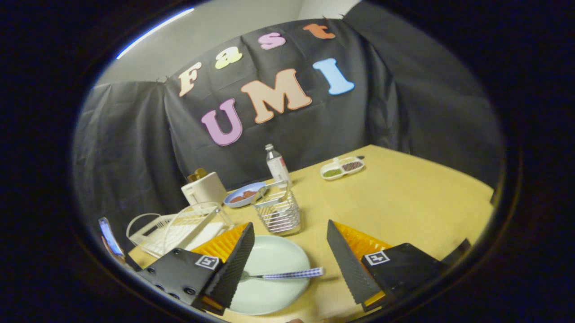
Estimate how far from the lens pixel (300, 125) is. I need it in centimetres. 82.7 centimetres
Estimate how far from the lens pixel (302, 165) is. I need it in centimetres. 90.1 centimetres
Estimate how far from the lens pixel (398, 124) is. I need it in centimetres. 64.1 centimetres
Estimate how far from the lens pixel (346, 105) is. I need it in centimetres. 71.6 centimetres
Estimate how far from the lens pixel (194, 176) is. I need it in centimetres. 59.7 centimetres
